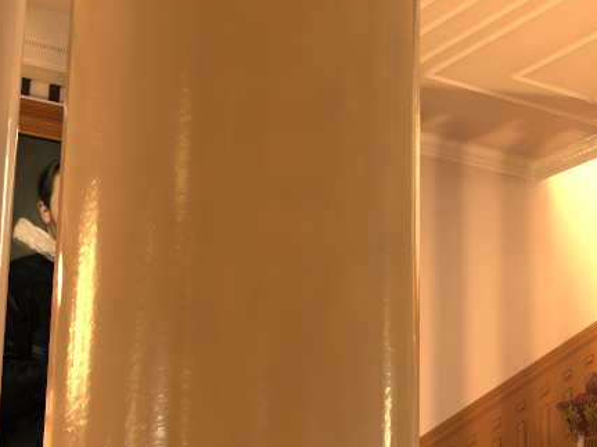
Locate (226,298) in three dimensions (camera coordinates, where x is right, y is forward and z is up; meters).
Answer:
(-0.06, 1.04, -0.06)

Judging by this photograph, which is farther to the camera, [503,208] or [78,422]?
[503,208]

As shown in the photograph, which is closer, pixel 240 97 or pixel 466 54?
pixel 240 97

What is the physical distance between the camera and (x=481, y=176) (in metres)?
12.2

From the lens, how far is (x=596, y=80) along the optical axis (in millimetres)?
10527

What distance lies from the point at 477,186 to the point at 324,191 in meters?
11.2

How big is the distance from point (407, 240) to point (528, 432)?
11.0 metres

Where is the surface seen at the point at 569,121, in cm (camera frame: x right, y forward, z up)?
(260, 1146, 99)

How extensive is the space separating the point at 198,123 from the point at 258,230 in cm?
11

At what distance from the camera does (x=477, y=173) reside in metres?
12.2

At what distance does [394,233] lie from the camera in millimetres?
1132

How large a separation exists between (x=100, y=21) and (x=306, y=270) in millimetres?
313

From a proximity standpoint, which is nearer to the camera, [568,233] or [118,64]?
[118,64]

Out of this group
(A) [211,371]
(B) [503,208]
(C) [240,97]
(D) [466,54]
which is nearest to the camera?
(A) [211,371]

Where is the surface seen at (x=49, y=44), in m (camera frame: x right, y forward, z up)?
(-1.83, 9.58, 1.31)

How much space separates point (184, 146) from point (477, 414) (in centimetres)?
1073

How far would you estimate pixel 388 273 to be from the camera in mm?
1113

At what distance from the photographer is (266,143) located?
1.08m

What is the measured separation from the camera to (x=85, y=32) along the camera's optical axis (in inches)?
46.8

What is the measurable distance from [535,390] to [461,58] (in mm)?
3674

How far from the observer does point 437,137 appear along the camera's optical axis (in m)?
12.0

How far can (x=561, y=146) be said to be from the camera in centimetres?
1213

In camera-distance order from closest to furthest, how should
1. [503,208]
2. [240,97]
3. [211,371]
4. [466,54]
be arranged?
1. [211,371]
2. [240,97]
3. [466,54]
4. [503,208]
